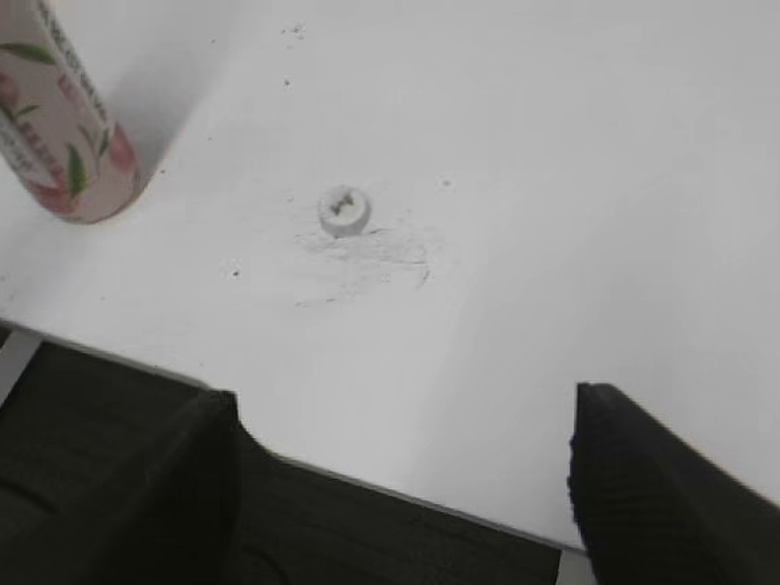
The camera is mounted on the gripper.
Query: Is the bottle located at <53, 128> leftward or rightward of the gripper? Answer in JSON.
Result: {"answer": "left"}
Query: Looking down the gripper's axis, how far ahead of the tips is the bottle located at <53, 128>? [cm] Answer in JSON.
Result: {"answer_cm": 25.7}
